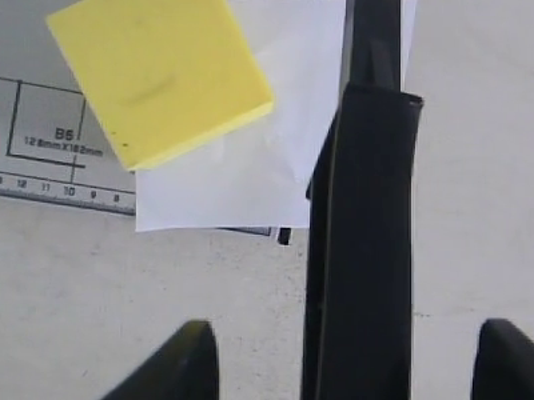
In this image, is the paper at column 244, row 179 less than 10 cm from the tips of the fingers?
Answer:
no
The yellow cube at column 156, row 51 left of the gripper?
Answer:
yes
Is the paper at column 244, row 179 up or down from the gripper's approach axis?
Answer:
down
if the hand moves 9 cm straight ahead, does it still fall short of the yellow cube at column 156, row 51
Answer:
yes
